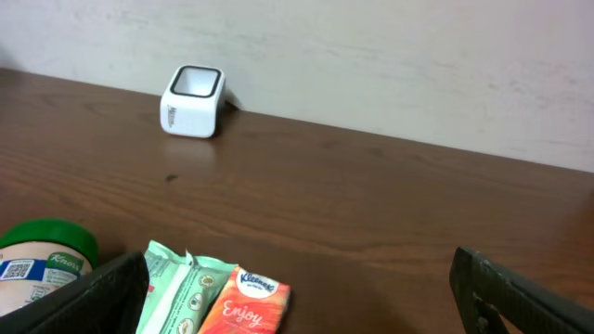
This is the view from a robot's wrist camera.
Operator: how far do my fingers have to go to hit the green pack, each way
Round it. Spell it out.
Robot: left by eight centimetres, down by eleven centimetres and forward by eleven centimetres
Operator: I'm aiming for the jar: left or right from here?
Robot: left
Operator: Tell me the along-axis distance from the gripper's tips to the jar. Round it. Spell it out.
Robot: nine centimetres
